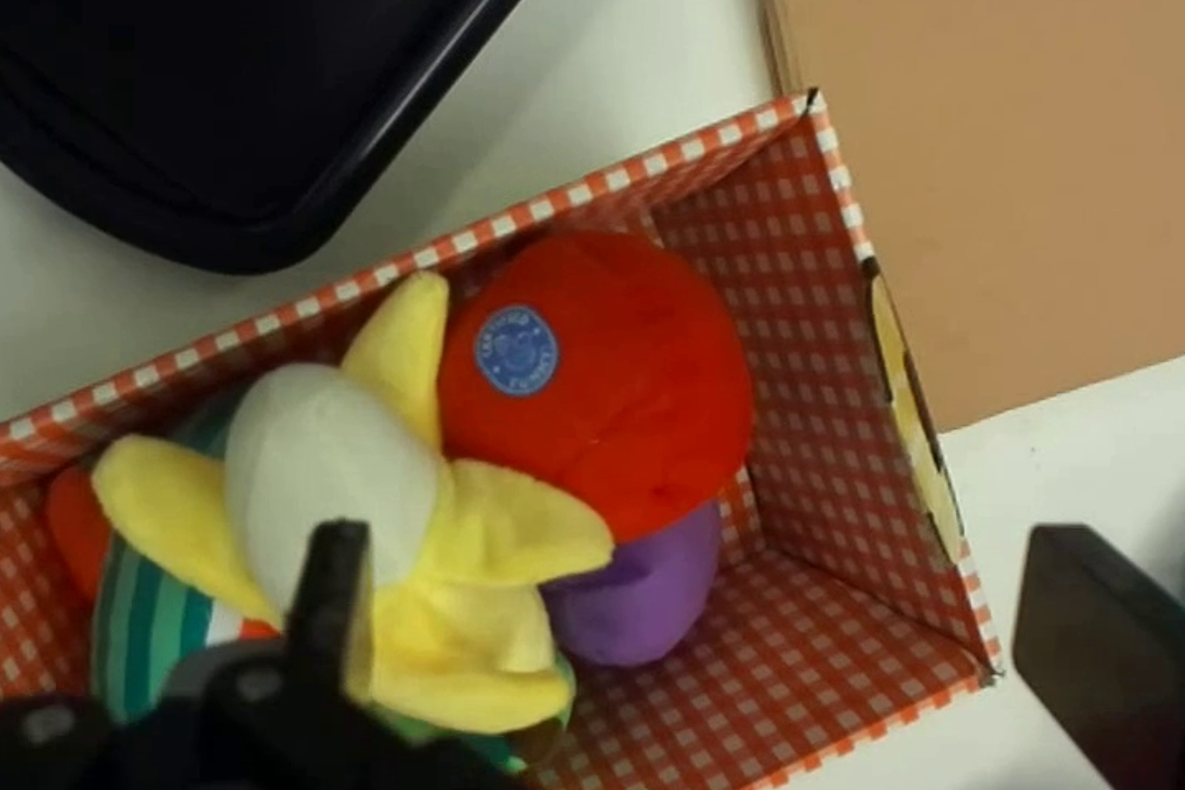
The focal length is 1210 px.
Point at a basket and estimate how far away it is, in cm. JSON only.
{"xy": [841, 639], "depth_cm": 37.1}
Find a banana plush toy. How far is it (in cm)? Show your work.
Location: (484, 532)
Edge pixels: (262, 379), (497, 733)
Apparent size = √((497 − 262)² + (733 − 379)²) = 425 px
Real size ≈ 9.8 cm
Distance from the camera = focal length × real size ÷ apparent size = 1210 × 9.8 ÷ 425 = 27.9 cm
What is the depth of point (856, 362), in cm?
33.7
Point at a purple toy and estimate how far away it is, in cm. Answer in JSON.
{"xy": [622, 609], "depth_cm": 35.4}
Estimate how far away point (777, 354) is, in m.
0.369
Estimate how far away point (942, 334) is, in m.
0.421
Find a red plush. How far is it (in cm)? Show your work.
Location: (593, 384)
Edge pixels: (464, 304), (746, 450)
Apparent size = √((746 − 464)² + (450 − 304)²) = 318 px
Real size ≈ 7.8 cm
Distance from the camera = focal length × real size ÷ apparent size = 1210 × 7.8 ÷ 318 = 29.7 cm
